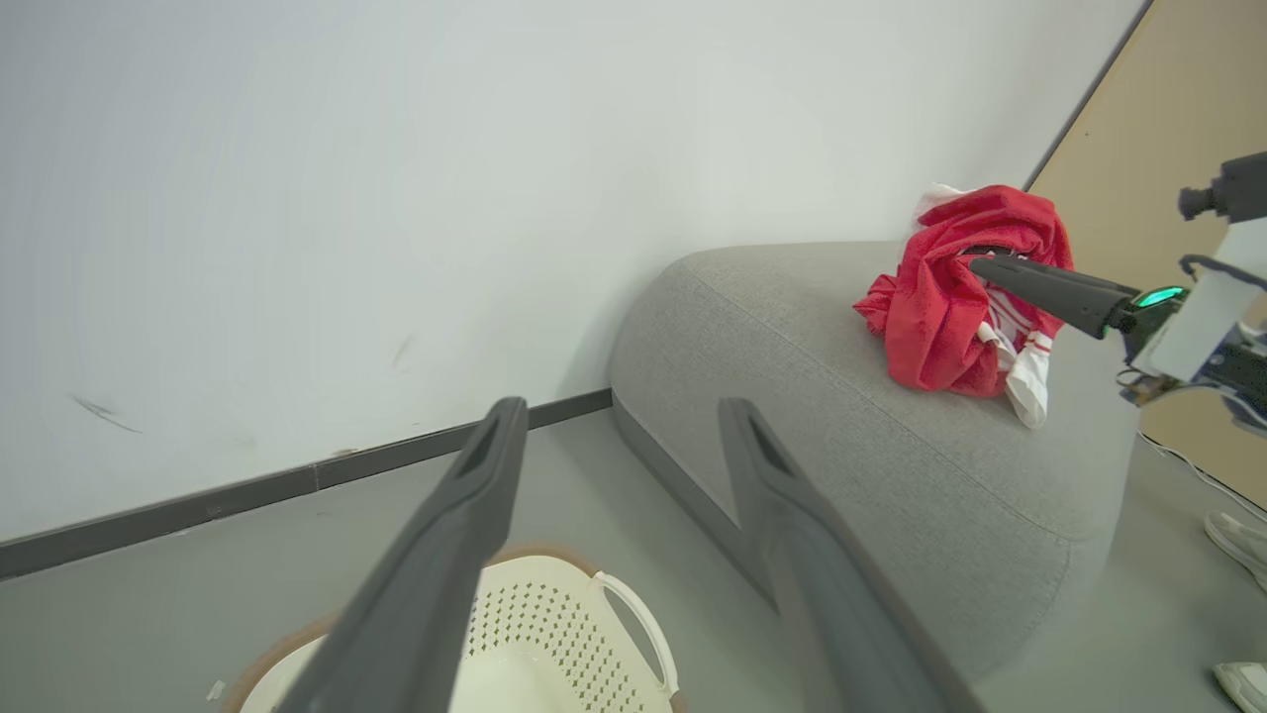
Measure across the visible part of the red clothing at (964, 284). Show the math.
Real span ≈ 18.4 cm
Edges: (907, 386), (1018, 190)
Span in the image = √((1018 - 907)² + (386 - 190)²) = 225 px
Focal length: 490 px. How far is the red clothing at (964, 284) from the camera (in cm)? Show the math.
Depth = focal length × real span / span in the image = 490 × 18.4 / 225 = 40.1 cm
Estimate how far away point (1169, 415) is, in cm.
128.8
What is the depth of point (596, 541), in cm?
61.7
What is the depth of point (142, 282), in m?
0.35
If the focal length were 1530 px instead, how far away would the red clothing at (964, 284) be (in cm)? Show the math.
Depth = focal length × real span / span in the image = 1530 × 18.4 / 225 = 125.1 cm
